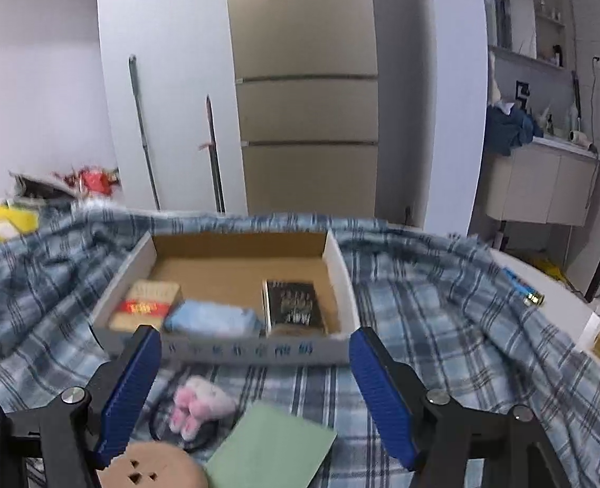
Say how far pixel column 52, row 25 is from pixel column 437, row 195. Use centimeters. Answer: About 350 cm.
Pick the nearer of pixel column 464, row 60 and pixel column 81, row 4. Answer: Pixel column 464, row 60.
Along the camera's depth axis, how much farther is pixel column 52, row 25 than pixel column 437, row 195, in centimeters? Answer: About 58 cm.
Could you estimate how far pixel column 379, row 37 is from the camera, in centimeters? Answer: About 136 cm.
quick check: pixel column 341, row 208 or pixel column 98, row 320 closer to cam? Answer: Pixel column 98, row 320.
Give the 3D distance separating pixel column 98, row 320 and pixel column 81, row 4. Use centimeters. Answer: About 376 cm.
